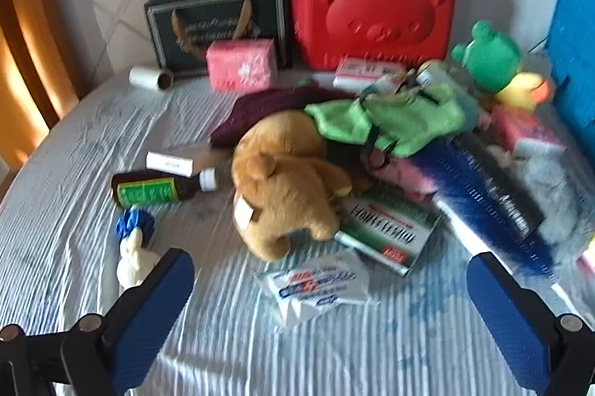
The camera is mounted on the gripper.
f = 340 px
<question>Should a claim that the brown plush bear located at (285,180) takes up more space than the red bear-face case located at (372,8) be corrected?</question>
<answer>yes</answer>
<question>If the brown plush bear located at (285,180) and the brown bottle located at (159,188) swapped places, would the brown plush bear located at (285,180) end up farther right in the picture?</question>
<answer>no</answer>
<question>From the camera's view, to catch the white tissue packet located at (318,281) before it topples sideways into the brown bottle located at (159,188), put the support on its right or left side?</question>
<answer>left</answer>
